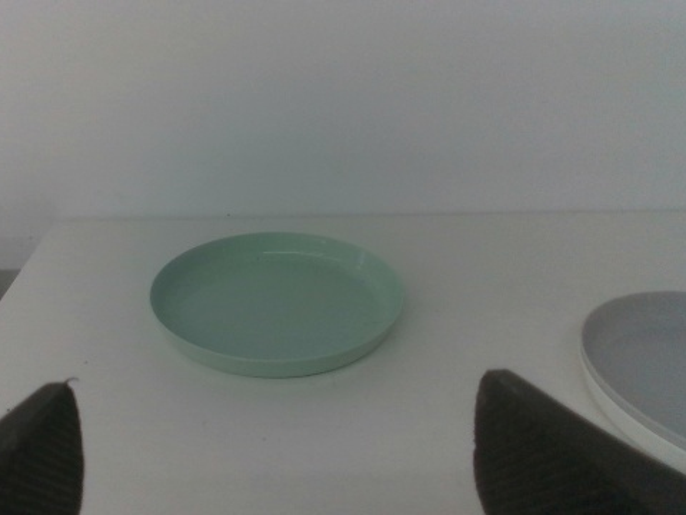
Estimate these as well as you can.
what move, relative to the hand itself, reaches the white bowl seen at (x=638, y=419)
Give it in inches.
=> Estimate: 7.7 inches to the right, 5.3 inches down and 7.2 inches forward.
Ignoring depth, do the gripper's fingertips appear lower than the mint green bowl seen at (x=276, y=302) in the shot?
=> Yes.
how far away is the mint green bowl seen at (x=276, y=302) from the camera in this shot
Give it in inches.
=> It's about 19.0 inches away.
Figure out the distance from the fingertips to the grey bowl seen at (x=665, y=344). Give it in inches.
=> approx 15.9 inches
